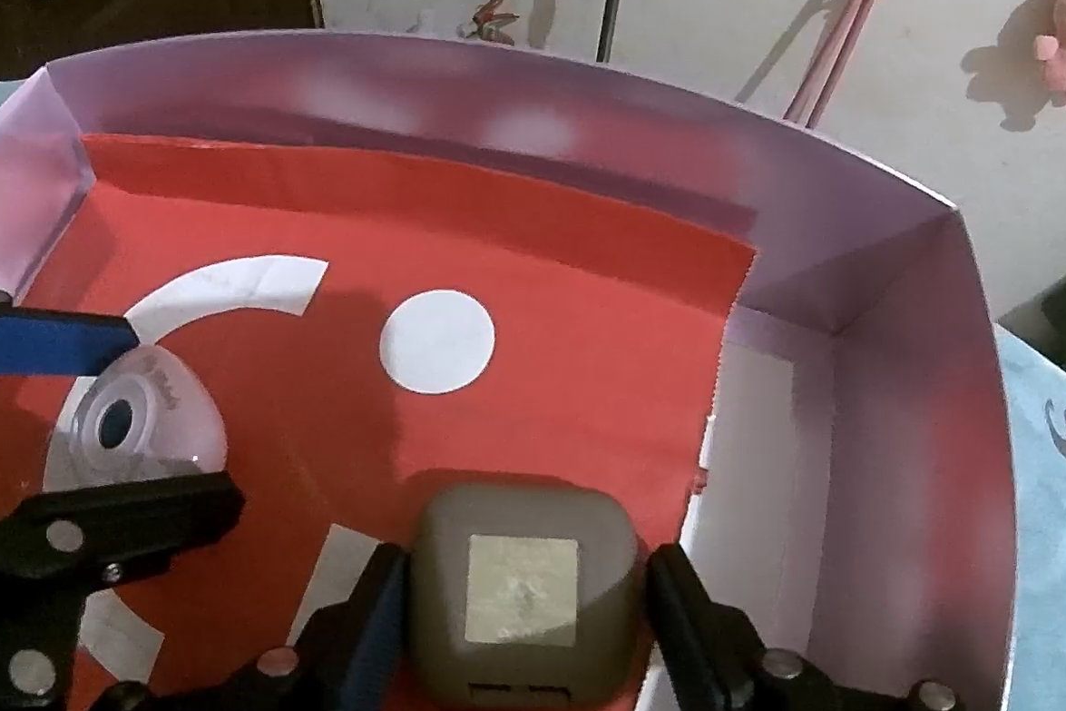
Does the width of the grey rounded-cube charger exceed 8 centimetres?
No
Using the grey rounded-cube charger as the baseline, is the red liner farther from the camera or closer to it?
Farther
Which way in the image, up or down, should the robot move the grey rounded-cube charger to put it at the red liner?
Up
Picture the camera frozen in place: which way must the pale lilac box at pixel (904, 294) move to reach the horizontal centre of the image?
Left
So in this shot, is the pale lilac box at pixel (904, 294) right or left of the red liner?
Right
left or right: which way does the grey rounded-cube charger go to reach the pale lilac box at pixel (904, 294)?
Right
